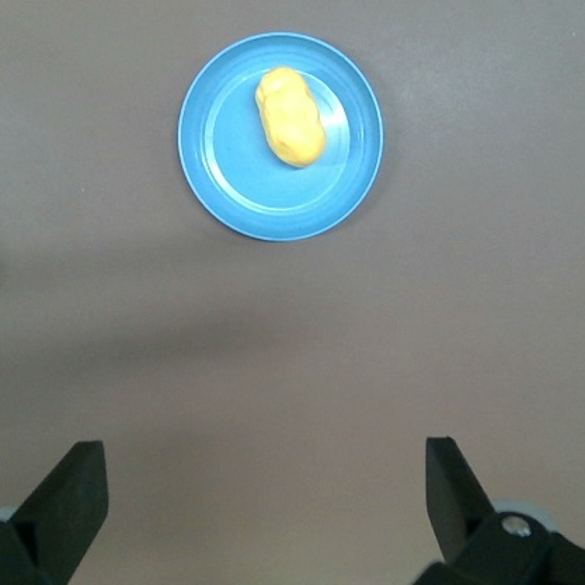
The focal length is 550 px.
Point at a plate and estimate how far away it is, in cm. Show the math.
Position in the image: (230, 178)
Edge pixels: (280, 34), (280, 240)
Span in the image = 240 − 34 = 206 px
Real span ≈ 19.9 cm
Depth = focal length × real span ÷ span in the image = 550 × 19.9 ÷ 206 = 53.1 cm
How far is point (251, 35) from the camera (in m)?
0.528
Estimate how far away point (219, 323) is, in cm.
57.3
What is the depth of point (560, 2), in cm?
52.1
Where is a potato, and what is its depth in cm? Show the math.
Position in the image: (291, 118)
Edge pixels: (277, 67), (304, 166)
Span in the image = √((304 − 277)² + (166 − 67)²) = 103 px
Real span ≈ 9.4 cm
Depth = focal length × real span ÷ span in the image = 550 × 9.4 ÷ 103 = 50.2 cm
